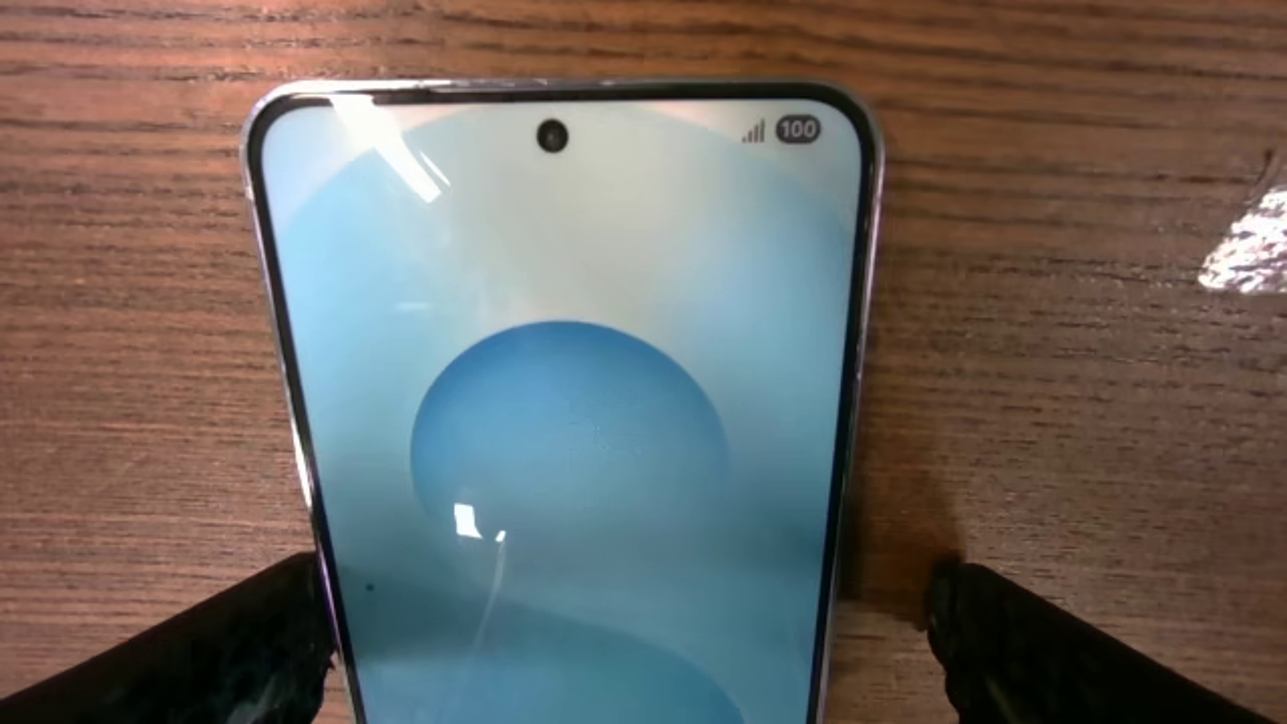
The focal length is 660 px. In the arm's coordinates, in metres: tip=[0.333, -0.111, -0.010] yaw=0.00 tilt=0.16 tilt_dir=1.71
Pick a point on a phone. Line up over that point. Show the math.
Phone: at (570, 252)
Where the gripper would land: (638, 594)
Offset right in the picture ≈ -0.008 m
Offset up in the picture ≈ 0.050 m
Picture right, in the arm's axes = (cos(yaw), sin(yaw)) = (cos(0.00), sin(0.00)) = (1.000, 0.000)
Picture up, in the arm's axes = (-sin(yaw), cos(yaw)) = (0.000, 1.000)
Move = offset right × picture right + offset up × picture up = -0.008 × (1.000, 0.000) + 0.050 × (0.000, 1.000) = (-0.008, 0.050) m
Target = tip + move = (0.333, -0.111) + (-0.008, 0.050) = (0.325, -0.061) m
Distance to move = √((-0.008)² + 0.050²) = 0.051 m
Lined up before the move (within 0.02 m)? 0.051 ≥ 0.02, so no
